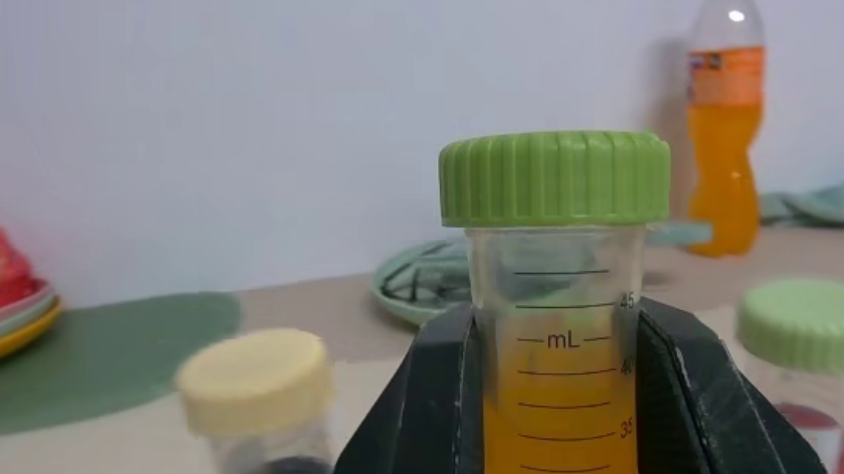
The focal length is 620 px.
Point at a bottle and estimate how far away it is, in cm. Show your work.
Position in the image: (728, 36)
Edge pixels: (690, 103), (762, 105)
Span in pixels = sqrt((762 - 690)^2 + (105 - 103)^2) = 72 px
Actual span ≈ 6.0 cm
Distance = focal length * actual span / span in pixels = 620 * 6.0 / 72 = 51.7 cm
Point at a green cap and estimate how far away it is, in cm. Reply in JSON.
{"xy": [569, 178], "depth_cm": 7.9}
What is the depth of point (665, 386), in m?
0.076
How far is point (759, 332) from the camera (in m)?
0.156
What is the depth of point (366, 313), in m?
0.495
